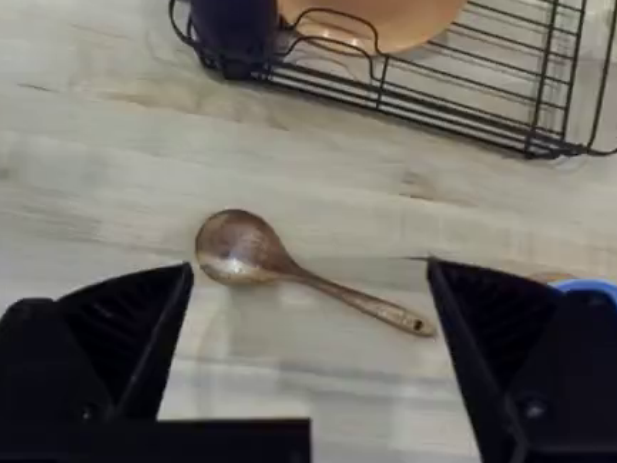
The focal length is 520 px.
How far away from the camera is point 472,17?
545mm

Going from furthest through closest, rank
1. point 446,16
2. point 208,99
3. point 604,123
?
point 604,123 → point 208,99 → point 446,16

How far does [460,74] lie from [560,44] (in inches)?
4.68

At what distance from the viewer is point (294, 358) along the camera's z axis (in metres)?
0.484

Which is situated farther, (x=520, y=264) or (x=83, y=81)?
(x=520, y=264)

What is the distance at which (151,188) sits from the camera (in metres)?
0.482

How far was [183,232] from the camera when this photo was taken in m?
0.482

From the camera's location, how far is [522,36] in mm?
551

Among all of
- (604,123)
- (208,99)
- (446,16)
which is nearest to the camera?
(446,16)

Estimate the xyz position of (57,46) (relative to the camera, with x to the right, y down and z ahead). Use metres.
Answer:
(-0.235, -0.174, 0.483)

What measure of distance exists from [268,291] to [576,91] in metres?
0.385

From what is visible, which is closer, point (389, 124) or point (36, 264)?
point (36, 264)

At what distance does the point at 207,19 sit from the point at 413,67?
230mm

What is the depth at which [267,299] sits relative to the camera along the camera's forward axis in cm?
48.6

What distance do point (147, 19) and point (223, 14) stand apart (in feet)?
0.502

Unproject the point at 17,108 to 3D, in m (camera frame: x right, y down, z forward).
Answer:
(-0.266, -0.112, 0.473)

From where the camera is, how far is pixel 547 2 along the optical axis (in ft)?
1.834

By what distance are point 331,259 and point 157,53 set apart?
0.259 meters

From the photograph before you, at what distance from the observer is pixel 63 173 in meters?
0.473

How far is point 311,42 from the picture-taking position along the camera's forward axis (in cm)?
51.5

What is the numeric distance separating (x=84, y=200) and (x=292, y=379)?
252 mm

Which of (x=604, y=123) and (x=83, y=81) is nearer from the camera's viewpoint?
(x=83, y=81)

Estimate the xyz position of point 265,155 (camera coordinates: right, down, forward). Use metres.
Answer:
(-0.041, -0.073, 0.500)
